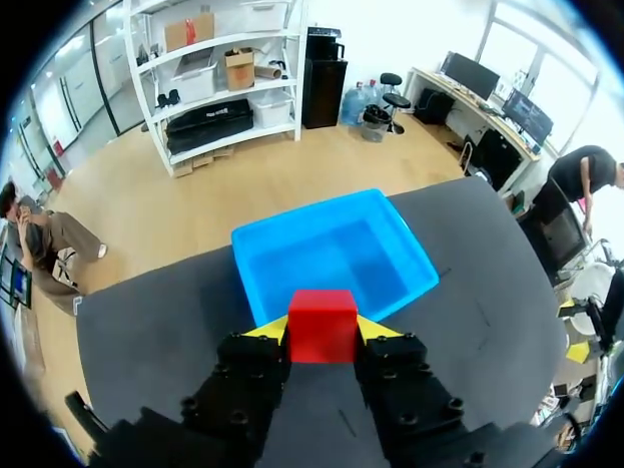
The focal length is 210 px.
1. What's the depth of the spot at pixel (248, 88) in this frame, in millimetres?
1087
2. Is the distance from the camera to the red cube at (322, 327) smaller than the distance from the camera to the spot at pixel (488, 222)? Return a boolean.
True
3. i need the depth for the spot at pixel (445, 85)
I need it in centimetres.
142.9
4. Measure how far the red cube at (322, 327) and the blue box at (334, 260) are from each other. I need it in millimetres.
220
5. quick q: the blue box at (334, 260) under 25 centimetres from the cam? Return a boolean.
False
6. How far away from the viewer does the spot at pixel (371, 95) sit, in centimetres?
167.1
